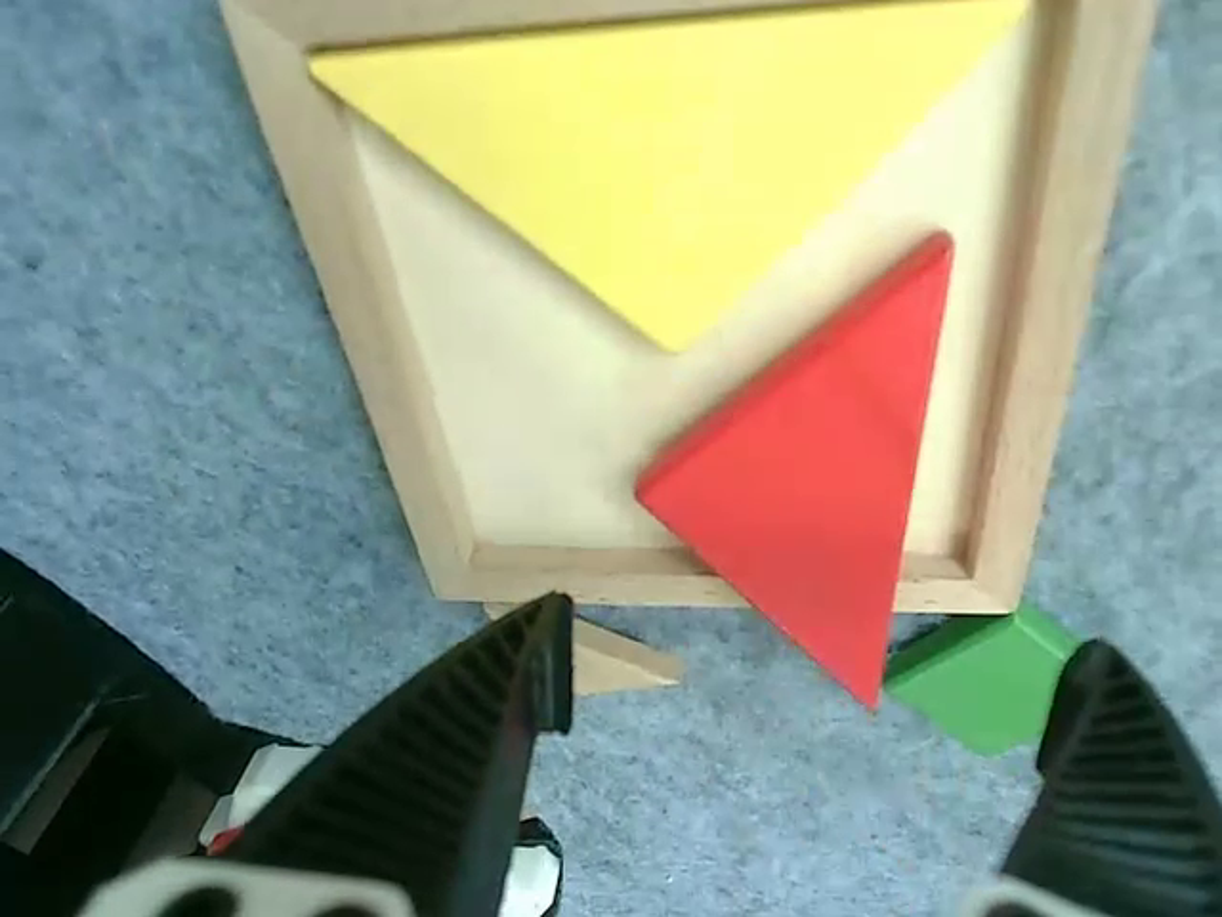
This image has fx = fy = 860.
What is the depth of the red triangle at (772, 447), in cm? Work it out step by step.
Actual span ≈ 4.2 cm
Endpoints: (680, 432), (915, 472)
Span in the image = √((915 − 680)² + (472 − 432)²) = 238 px
Depth = focal length × actual span / span in the image = 860 × 4.2 / 238 = 15.2 cm
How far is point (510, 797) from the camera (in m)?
0.100
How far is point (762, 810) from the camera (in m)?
0.241
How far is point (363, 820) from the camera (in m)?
0.083
